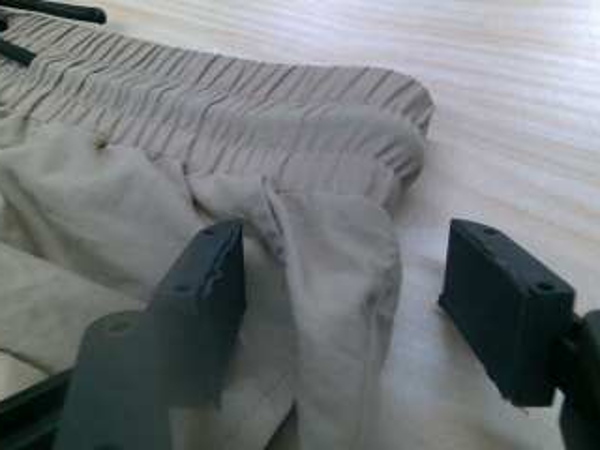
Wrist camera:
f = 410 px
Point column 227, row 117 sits 152 mm from the camera.
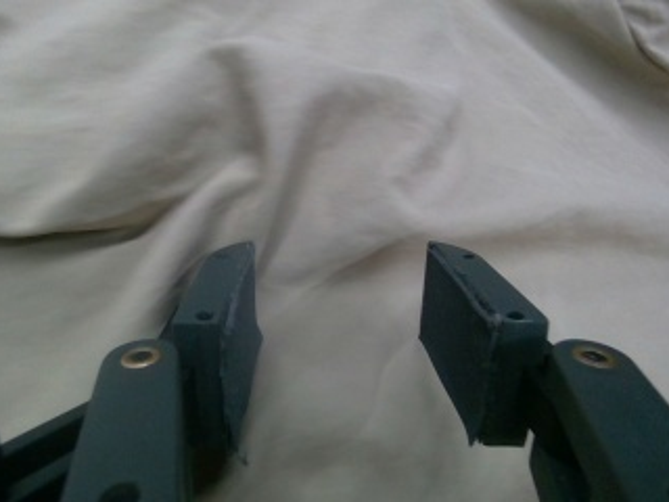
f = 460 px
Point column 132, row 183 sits 100 mm from the camera.
